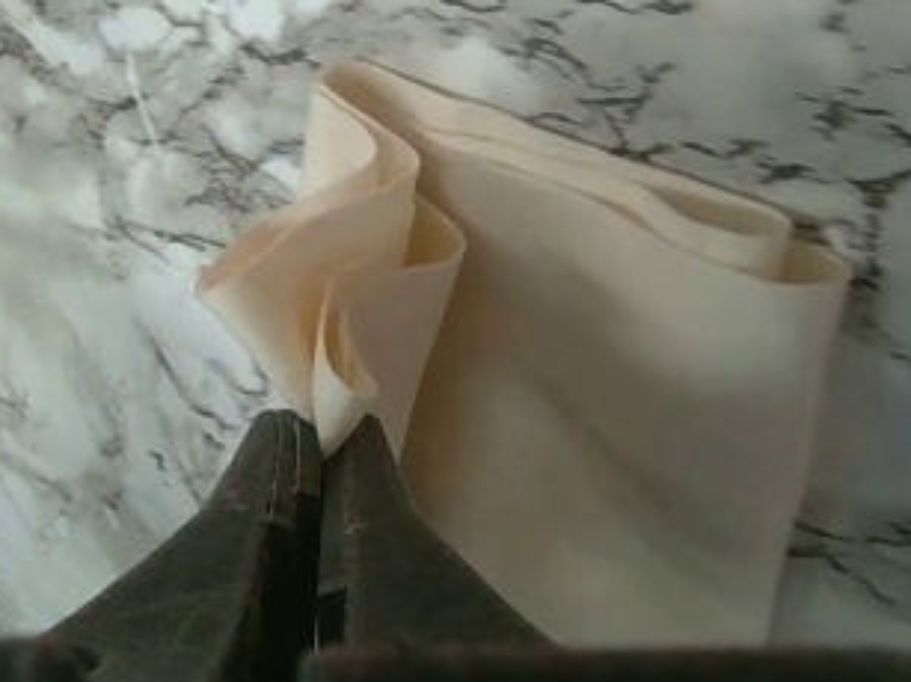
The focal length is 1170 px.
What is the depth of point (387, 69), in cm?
16.7
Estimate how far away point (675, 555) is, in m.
0.155
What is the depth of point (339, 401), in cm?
14.1
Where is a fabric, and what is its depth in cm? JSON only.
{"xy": [583, 336], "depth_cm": 14.9}
